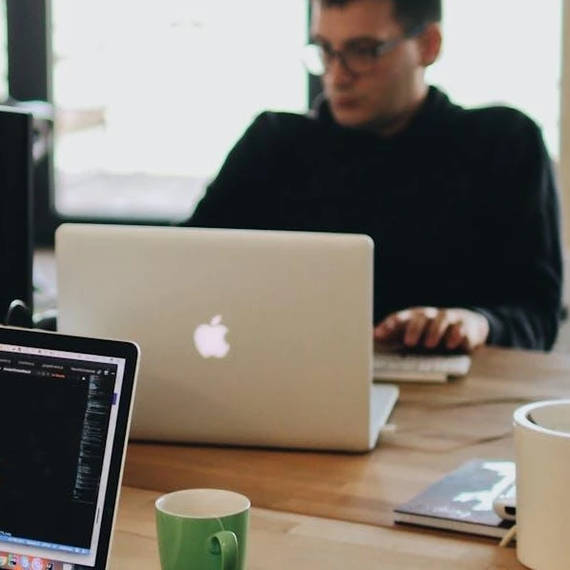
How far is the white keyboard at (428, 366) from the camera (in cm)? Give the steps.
Edge pixels: (373, 367), (469, 369)
Physical size ≈ 11.9 cm
Size in pixels = √((469 − 373)² + (369 − 367)²) = 96 px
Focal length ≈ 2090 px
Distance = focal length × physical size / size in pixels = 2090 × 11.9 / 96 = 259.1 cm
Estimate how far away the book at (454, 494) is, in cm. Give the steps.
Edge pixels: (393, 514), (513, 523)
Physical size ≈ 12.3 cm
Size in pixels = √((513 − 393)² + (523 − 514)²) = 120 px
Distance = focal length × physical size / size in pixels = 2090 × 12.3 / 120 = 214.2 cm
